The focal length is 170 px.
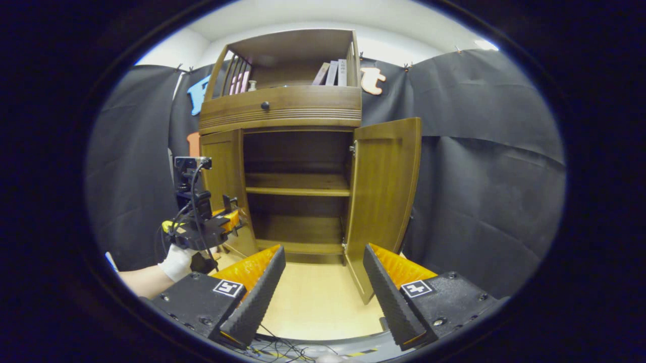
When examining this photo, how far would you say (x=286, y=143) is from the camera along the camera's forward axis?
0.82 metres

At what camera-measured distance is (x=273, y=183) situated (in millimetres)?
599

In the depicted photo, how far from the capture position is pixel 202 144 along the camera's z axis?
43.1cm

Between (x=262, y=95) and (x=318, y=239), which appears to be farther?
(x=318, y=239)

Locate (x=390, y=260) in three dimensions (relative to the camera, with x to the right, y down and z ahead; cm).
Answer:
(5.3, 6.9, 10.9)

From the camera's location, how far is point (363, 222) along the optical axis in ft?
1.27

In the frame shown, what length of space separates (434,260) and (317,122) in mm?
1058

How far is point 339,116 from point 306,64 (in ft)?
2.18

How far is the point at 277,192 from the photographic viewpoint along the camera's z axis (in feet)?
1.70

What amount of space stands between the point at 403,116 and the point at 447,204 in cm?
75.7

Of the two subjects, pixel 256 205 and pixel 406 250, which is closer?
pixel 256 205

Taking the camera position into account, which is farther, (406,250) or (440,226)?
(406,250)

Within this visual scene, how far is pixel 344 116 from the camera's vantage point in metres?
0.42

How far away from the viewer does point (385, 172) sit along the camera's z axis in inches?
10.30

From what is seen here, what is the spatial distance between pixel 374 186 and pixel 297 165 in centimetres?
61.0

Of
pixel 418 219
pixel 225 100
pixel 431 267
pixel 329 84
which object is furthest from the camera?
pixel 418 219

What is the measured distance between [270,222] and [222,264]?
376 millimetres

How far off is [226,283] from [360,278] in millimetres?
426

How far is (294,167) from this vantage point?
0.86m

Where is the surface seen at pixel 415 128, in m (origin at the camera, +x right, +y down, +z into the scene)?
(0.109, -0.077, 0.159)

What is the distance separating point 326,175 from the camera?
30.38 inches

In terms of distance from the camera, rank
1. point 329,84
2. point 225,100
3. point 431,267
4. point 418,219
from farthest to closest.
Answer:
1. point 418,219
2. point 431,267
3. point 329,84
4. point 225,100

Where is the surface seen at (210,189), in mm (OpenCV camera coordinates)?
(-402, 15, 472)
